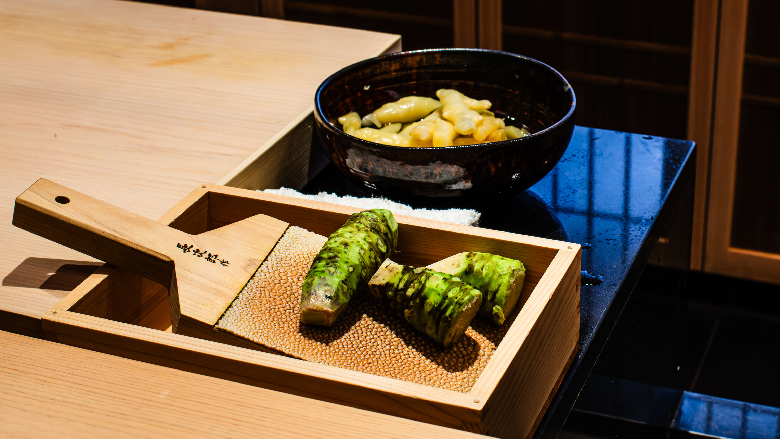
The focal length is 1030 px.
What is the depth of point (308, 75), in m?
1.101
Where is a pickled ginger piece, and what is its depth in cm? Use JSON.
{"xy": [405, 110], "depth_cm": 92.8}
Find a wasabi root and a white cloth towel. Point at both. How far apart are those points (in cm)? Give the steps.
Wasabi root: at (347, 265), depth ≈ 71.7 cm
White cloth towel: at (388, 204), depth ≈ 85.4 cm
Difference in the image plane ≈ 5.2 cm
Depth difference = 85.4 - 71.7 = 13.7 cm
Total distance = √(difference in the image plane² + depth difference²) = √(5.2² + 13.7²) = 14.7 cm
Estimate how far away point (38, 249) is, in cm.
80.2
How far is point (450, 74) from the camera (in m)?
0.971
